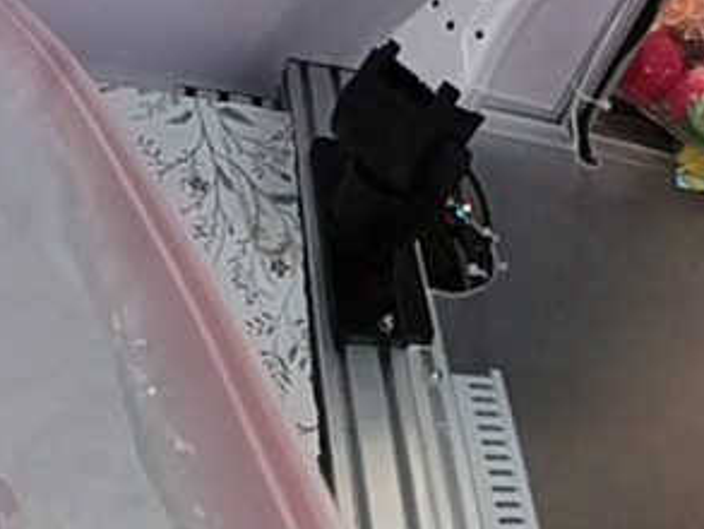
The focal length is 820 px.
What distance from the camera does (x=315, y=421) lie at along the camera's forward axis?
0.485 m

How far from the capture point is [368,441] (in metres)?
0.485

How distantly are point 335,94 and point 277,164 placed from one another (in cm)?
11.5

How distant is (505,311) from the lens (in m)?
0.596

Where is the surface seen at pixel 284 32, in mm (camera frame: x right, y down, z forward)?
(-58, -204, 700)

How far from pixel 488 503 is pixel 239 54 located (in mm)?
445

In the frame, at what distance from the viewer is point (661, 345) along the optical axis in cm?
62.8

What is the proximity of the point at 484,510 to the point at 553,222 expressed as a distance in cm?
29.8

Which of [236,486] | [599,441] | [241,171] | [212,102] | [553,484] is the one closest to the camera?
[236,486]

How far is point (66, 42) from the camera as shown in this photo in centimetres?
67.4

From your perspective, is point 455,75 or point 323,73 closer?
point 455,75

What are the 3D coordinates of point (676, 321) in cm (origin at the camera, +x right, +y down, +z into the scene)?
(27.3, 4.6, 65.3)

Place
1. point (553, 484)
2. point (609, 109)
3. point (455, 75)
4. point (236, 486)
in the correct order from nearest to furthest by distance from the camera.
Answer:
point (236, 486) < point (455, 75) < point (553, 484) < point (609, 109)

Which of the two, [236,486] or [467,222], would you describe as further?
[467,222]

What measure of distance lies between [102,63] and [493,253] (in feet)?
1.243

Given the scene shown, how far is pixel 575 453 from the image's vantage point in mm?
527

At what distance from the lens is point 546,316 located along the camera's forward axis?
23.91 inches

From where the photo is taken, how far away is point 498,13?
45.4 cm

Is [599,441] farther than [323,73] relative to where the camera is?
No

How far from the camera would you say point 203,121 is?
2.110 ft

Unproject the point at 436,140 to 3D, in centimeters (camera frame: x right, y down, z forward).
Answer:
(5.1, -7.4, 48.7)

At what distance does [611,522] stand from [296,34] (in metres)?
0.476

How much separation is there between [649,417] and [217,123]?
404mm
